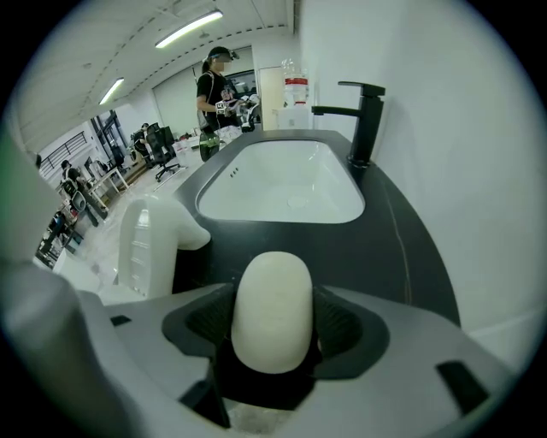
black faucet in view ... Yes
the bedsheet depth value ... Not in the image
